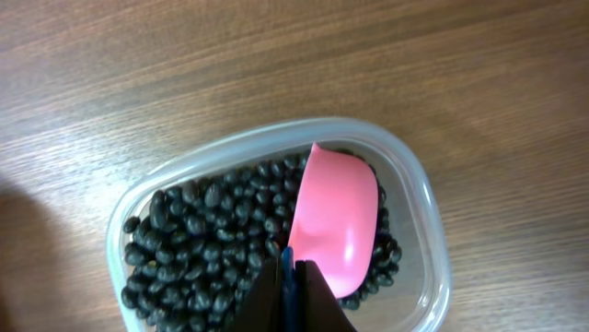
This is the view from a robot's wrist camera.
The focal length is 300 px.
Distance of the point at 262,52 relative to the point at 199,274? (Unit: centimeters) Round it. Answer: 15 centimetres
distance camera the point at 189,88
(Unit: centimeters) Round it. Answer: 21 centimetres
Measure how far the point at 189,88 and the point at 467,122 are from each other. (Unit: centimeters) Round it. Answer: 19 centimetres
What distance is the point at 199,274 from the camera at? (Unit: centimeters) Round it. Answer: 15 centimetres
